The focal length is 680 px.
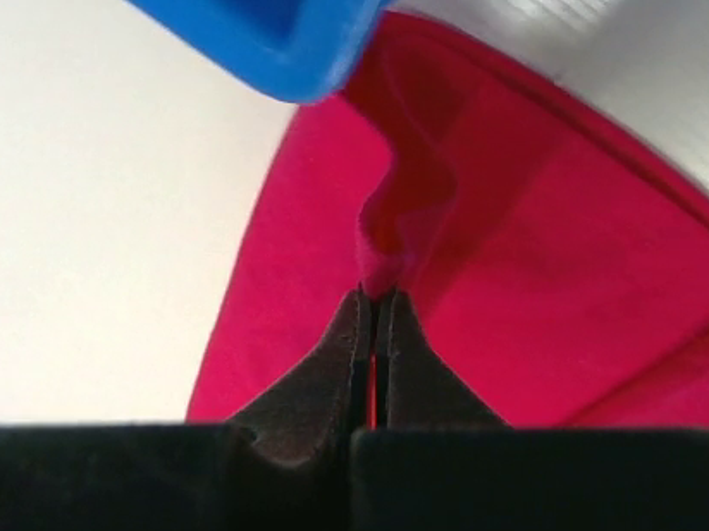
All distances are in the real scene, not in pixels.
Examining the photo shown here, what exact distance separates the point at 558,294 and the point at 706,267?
0.044 metres

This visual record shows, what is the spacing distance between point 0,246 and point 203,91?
0.201 metres

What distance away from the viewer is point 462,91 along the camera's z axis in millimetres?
178

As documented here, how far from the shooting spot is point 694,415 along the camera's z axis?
0.659 feet

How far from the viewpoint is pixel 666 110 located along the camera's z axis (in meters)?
0.156

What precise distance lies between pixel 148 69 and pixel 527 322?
15.5cm

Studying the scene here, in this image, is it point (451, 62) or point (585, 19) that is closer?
point (585, 19)

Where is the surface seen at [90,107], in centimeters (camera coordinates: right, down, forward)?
(-10.2, -6.1, 26.5)

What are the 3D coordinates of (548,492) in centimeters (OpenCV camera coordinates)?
(0.9, 1.1, 3.2)

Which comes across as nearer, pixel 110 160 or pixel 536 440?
pixel 536 440

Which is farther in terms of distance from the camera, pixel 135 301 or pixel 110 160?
pixel 135 301

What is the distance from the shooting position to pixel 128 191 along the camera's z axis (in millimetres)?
284

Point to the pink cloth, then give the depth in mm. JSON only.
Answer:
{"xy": [413, 188], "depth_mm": 192}

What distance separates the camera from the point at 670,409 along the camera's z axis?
0.204 m

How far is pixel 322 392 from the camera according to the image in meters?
0.092

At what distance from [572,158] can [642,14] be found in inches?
1.64

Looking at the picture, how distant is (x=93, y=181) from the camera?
0.293 metres

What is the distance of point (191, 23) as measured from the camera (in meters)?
0.103
